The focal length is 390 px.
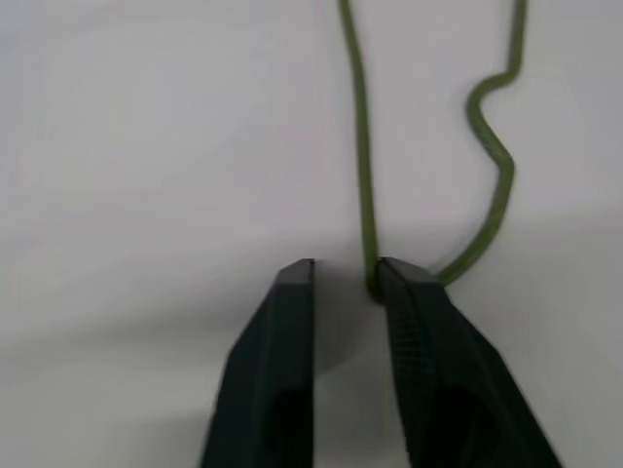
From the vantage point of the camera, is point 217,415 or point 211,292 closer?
point 217,415

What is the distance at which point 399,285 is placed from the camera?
0.266ft

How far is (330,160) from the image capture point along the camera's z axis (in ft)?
0.356

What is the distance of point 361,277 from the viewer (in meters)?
0.102

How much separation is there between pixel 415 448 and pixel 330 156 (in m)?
0.074

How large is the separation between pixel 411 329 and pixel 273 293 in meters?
0.027

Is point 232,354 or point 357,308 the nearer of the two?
point 232,354

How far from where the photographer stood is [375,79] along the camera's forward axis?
0.372 ft

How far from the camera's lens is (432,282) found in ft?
0.257

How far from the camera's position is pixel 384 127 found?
11.0cm

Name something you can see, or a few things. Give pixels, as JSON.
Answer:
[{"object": "wire hanger", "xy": [363, 146]}]

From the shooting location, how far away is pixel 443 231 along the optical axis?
4.07 inches

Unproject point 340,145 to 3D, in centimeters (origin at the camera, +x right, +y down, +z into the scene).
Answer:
(0.9, -2.5, 10.9)

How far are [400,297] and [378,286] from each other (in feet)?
0.071

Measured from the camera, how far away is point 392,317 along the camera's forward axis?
0.279 feet

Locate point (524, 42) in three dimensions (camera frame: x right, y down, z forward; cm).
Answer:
(6.8, -6.0, 12.0)
